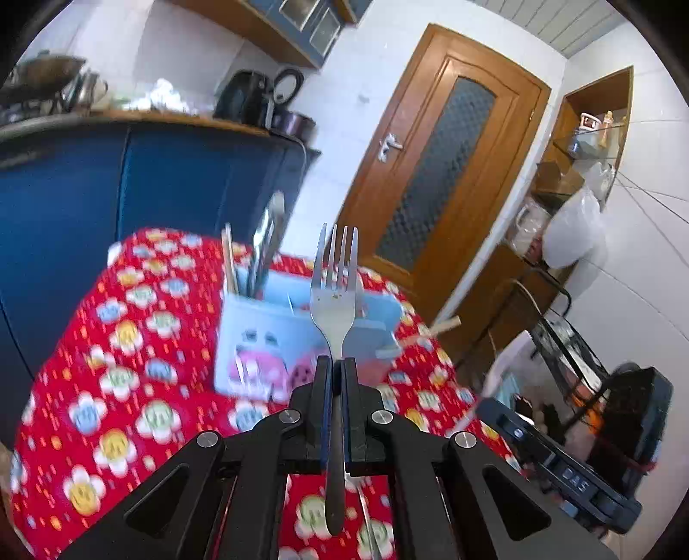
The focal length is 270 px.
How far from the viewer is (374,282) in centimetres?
59.0

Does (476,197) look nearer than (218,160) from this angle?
No

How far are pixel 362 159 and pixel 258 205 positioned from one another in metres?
0.689

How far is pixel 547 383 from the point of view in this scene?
0.503 m

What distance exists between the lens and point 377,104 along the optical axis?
49.74 inches

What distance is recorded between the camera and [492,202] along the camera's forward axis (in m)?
1.321

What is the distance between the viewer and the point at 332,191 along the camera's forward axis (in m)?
1.554

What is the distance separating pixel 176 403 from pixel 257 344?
102 millimetres

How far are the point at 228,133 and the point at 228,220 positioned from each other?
0.392 m

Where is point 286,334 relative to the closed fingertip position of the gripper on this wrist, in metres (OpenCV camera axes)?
(-0.043, -0.002, 0.084)

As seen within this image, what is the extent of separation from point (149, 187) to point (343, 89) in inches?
51.83

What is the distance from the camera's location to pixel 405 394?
0.330 metres

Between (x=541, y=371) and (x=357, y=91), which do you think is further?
(x=357, y=91)

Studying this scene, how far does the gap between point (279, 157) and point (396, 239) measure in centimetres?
83.7

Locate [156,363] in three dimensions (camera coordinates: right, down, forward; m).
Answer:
(-0.193, 0.073, 0.228)

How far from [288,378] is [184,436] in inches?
4.49

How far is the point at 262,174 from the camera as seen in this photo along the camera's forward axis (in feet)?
3.511

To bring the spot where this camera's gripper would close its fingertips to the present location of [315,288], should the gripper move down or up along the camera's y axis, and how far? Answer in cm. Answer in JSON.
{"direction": "up", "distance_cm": 3.8}

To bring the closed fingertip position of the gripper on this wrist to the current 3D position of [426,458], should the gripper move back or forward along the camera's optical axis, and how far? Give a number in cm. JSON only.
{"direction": "back", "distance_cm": 7.0}

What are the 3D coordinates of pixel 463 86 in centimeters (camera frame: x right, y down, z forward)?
(72.9, -121.8, 106.6)

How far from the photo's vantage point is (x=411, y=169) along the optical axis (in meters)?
1.368

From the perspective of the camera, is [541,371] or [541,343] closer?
[541,343]

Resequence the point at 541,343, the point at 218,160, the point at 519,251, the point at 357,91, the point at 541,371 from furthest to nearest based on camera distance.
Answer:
1. the point at 357,91
2. the point at 519,251
3. the point at 218,160
4. the point at 541,371
5. the point at 541,343

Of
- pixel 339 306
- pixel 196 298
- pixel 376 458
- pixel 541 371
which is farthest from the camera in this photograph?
pixel 541 371

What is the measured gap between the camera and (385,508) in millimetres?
183

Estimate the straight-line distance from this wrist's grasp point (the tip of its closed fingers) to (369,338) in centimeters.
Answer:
11.6

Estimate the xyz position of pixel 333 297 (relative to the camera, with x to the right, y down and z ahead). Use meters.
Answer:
(-0.003, 0.002, 0.142)
